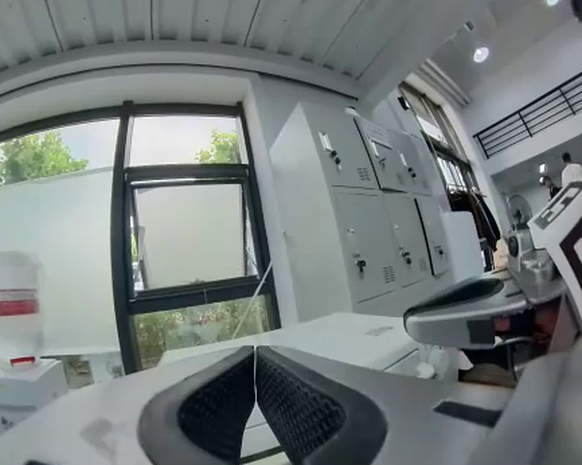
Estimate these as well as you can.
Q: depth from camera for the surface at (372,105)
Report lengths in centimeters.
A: In this image, the depth of the surface at (372,105) is roughly 198.5 centimetres.
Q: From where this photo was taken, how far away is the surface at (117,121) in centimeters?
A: From the viewpoint of this photo, the surface at (117,121) is 110.8 centimetres away.
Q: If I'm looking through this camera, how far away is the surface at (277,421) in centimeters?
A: Looking through the camera, the surface at (277,421) is about 7.2 centimetres away.
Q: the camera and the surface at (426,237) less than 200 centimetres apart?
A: Yes.
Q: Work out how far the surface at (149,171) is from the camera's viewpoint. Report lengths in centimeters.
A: The distance between the lens and the surface at (149,171) is 110.8 centimetres.
